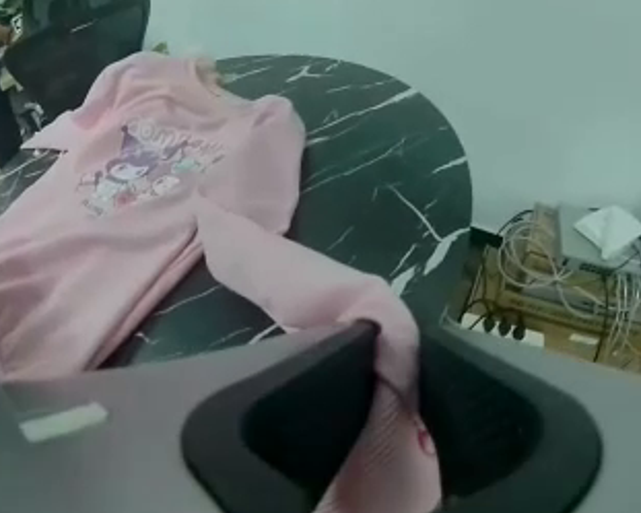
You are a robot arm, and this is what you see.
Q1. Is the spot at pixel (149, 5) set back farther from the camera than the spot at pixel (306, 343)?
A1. Yes.

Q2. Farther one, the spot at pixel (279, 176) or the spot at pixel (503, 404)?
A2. The spot at pixel (279, 176).

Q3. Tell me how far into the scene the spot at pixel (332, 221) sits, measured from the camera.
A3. 295 mm.

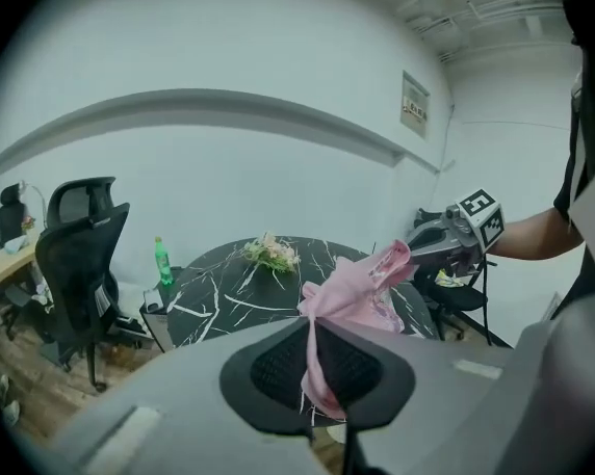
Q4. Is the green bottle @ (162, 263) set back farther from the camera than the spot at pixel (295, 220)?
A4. No.

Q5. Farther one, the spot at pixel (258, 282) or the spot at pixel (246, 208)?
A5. The spot at pixel (246, 208).

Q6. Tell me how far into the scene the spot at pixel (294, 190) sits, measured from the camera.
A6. 1061 mm.

